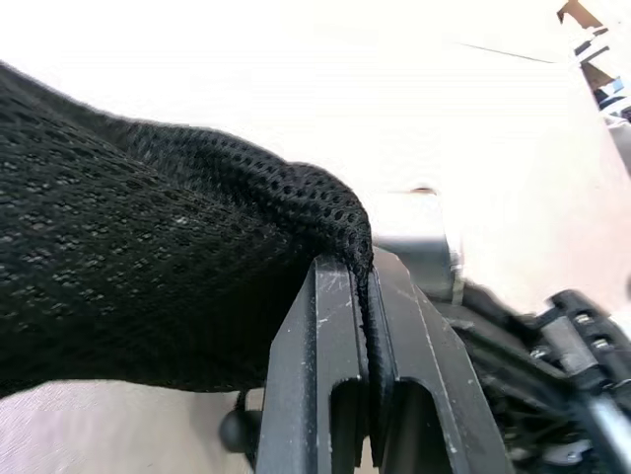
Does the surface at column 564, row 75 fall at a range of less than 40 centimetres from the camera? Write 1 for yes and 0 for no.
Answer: 0
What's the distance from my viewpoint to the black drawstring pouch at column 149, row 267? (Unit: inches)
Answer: 2.8 inches
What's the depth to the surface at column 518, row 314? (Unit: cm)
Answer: 13.3 centimetres
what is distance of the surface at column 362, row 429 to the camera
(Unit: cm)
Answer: 6.1 centimetres
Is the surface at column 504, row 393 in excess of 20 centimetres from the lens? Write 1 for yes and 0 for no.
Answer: 0
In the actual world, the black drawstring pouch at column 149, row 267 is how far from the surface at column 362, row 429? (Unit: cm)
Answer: 4.7 centimetres
